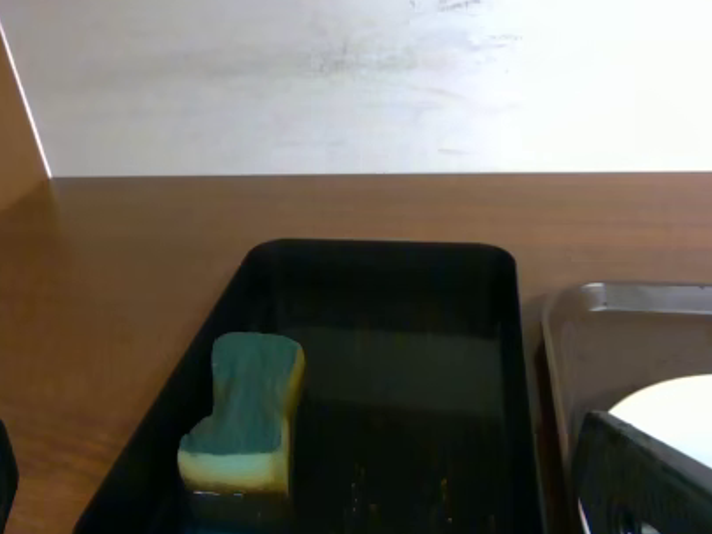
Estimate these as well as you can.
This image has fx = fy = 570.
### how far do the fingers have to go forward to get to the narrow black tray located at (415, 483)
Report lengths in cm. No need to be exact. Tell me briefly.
13cm along the approach axis.

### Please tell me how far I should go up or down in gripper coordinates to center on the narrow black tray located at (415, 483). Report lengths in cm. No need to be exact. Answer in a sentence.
It's 16cm down.

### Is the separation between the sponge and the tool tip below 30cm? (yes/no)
yes

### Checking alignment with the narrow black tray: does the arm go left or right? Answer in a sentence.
Pretty sure it's right.

